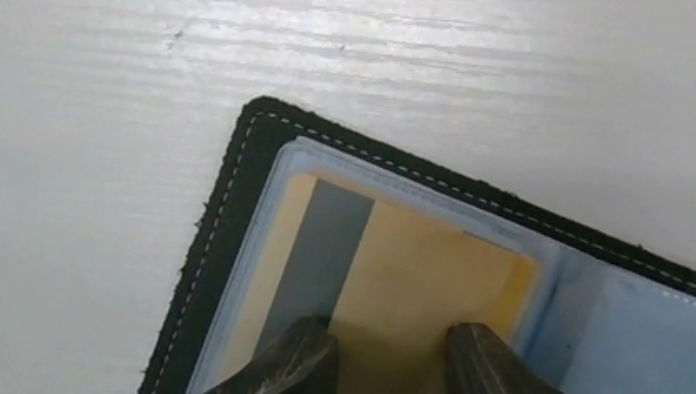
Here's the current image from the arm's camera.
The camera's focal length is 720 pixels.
Q: Could you work out the distance between the surface at (490, 265) and the surface at (680, 216), in cm?
A: 4.4 cm
Q: what depth is the surface at (400, 323) at
Give it in cm.
A: 14.6 cm
Q: Along the viewing direction, how far away is the surface at (447, 296), in cm?
A: 14.4 cm
Q: What's the length of the vector from the surface at (355, 311) to the surface at (447, 296), in cm?
A: 1.9 cm
Q: Where along the depth axis is the surface at (490, 265), counting from the camera, in cm?
A: 14.2 cm
